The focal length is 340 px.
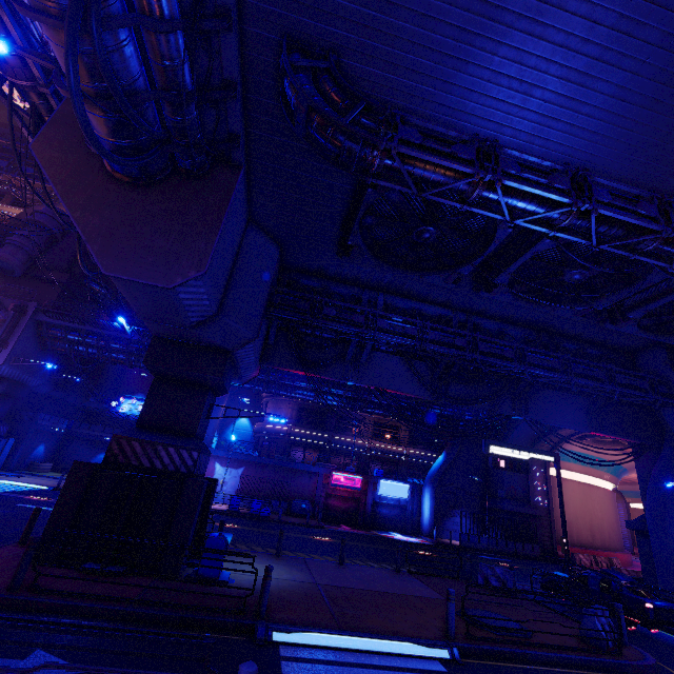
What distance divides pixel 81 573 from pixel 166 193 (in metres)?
11.0

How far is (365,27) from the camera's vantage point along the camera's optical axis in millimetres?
7641

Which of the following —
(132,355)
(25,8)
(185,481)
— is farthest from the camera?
(132,355)

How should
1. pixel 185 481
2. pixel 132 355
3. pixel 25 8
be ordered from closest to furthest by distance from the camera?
pixel 25 8 → pixel 185 481 → pixel 132 355

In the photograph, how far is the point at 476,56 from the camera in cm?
781

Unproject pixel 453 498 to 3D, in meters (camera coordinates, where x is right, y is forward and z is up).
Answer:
(12.03, 34.84, -16.71)

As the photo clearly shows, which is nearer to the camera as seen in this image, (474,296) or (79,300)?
(474,296)

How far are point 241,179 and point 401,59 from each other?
235 inches

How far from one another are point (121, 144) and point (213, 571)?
12430mm

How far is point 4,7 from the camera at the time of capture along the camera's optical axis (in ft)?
31.4

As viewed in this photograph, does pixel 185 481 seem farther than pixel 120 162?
Yes

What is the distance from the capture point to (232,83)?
875 cm

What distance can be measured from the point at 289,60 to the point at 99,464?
1268 centimetres

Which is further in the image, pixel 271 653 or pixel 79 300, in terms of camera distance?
pixel 79 300

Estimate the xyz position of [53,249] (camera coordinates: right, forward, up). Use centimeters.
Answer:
(-2942, 3494, 912)

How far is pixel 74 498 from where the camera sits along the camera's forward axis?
1012 cm

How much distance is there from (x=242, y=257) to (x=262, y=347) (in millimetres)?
5576

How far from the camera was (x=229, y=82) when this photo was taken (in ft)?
28.7

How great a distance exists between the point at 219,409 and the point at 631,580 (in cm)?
4394

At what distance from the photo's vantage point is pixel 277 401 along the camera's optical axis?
1699 inches

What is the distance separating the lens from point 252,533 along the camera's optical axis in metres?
20.5

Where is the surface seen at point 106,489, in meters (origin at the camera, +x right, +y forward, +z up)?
(-7.17, 10.51, -4.74)

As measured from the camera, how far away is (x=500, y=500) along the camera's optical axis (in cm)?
3312
